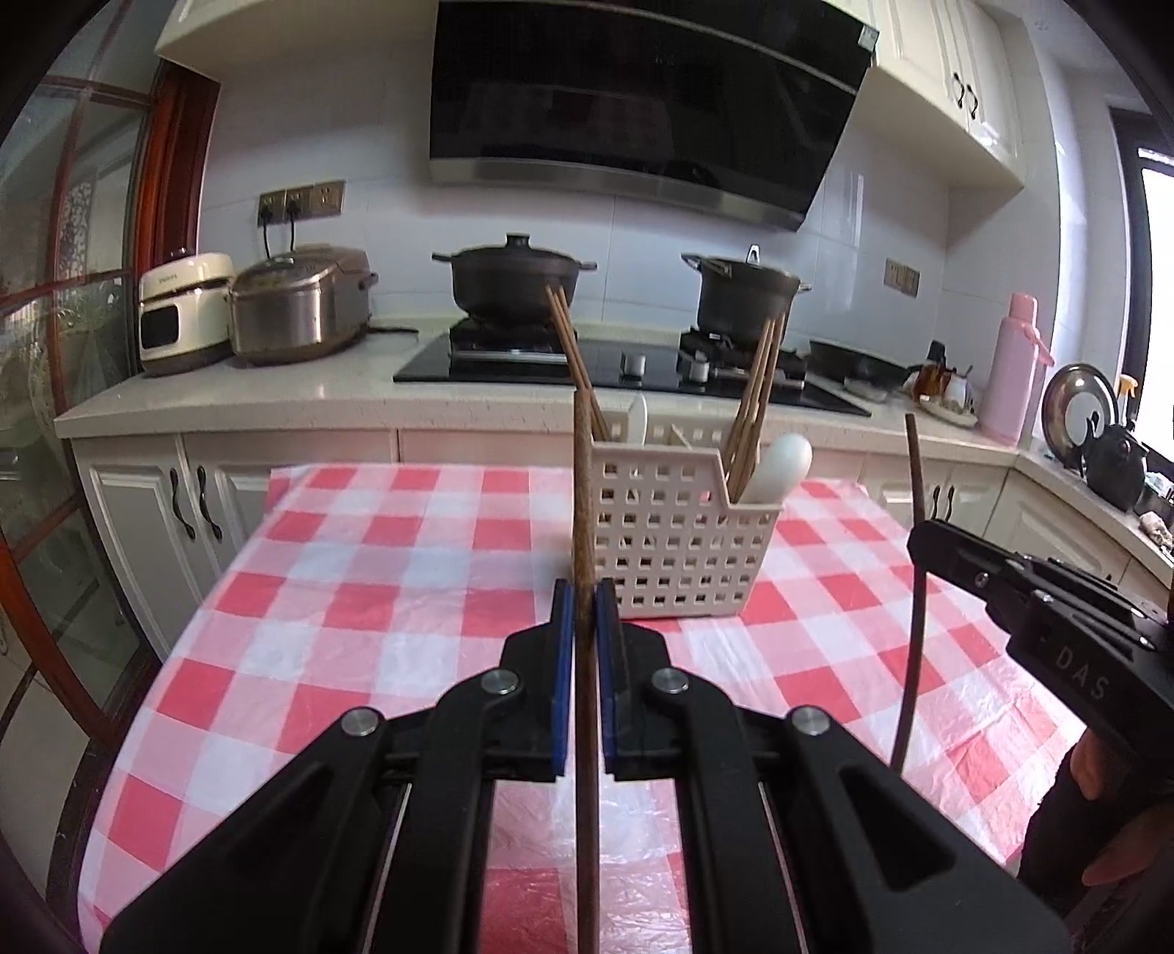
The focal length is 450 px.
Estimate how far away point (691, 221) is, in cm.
98.5
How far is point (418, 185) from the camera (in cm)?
85.5
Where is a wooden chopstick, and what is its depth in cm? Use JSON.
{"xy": [560, 316], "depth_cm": 32.2}
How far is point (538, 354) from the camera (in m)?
0.726
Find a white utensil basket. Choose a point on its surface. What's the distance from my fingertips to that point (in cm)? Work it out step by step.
Where the fingertips would meet: pixel (584, 601), depth ~ 13.1 cm
White utensil basket: pixel (682, 551), depth ~ 31.3 cm
Forward = object depth - fingertip depth = 31.3 - 13.1 = 18.2 cm
Right of the fingertips ~ 6.9 cm
Down from the fingertips ~ 1.3 cm
Straight-line distance = sqrt(forward**2 + right**2 + down**2) = sqrt(18.2**2 + 6.9**2 + 1.3**2) = 19.5 cm
